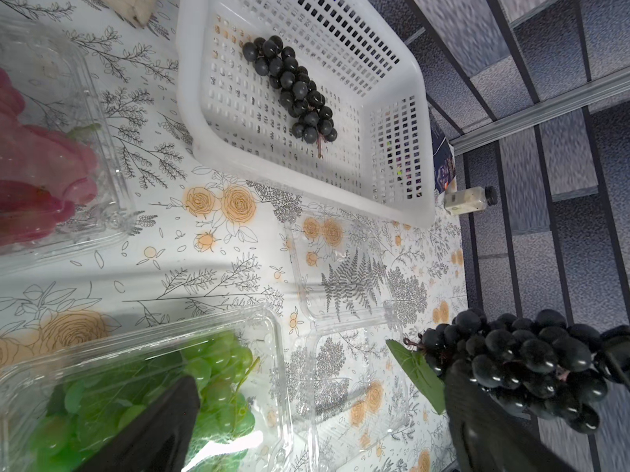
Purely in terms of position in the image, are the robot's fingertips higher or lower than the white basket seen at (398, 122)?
lower
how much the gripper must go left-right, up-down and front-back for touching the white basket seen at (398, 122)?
13 cm right / 4 cm up / 40 cm forward
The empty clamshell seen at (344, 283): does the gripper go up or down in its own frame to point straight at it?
down
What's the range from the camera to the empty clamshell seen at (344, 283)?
39 cm
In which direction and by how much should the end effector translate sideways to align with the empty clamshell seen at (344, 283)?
4 cm right
